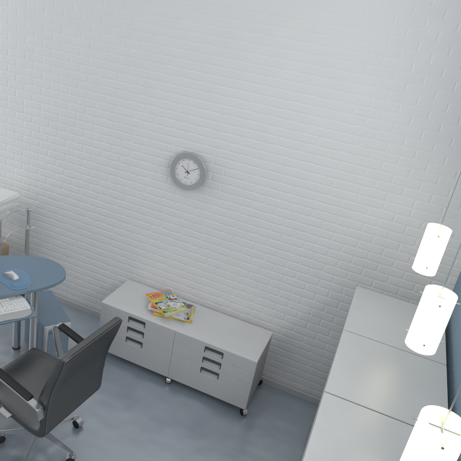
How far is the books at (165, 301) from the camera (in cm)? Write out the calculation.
Edges: (146, 294), (189, 310)
Real size ~ 34.9 cm
Apparent size = sqrt((189 - 146)**2 + (310 - 294)**2) = 46 px
Focal length ~ 530 px
Depth = focal length * real size / apparent size = 530 * 34.9 / 46 = 402.1 cm
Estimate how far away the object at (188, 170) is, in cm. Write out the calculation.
Edges: (187, 151), (187, 190)
Real size ~ 28.0 cm
Apparent size = 190 - 151 = 39 px
Depth = focal length * real size / apparent size = 530 * 28.0 / 39 = 380.5 cm
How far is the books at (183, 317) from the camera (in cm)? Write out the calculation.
Edges: (148, 308), (194, 308)
Real size ~ 34.6 cm
Apparent size = 194 - 148 = 46 px
Depth = focal length * real size / apparent size = 530 * 34.6 / 46 = 398.7 cm
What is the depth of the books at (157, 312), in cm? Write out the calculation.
Edges: (148, 305), (193, 313)
Real size ~ 34.8 cm
Apparent size = sqrt((193 - 148)**2 + (313 - 305)**2) = 46 px
Depth = focal length * real size / apparent size = 530 * 34.8 / 46 = 401.0 cm
